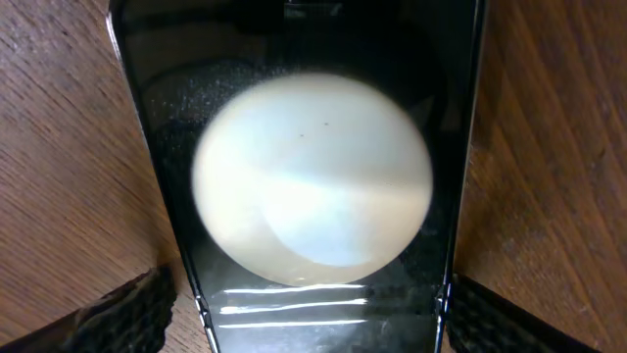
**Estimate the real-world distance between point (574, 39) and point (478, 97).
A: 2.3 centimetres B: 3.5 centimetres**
A

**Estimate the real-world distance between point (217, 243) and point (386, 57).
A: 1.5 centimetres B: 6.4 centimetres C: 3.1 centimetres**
B

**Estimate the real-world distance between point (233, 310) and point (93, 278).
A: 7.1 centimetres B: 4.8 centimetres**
B

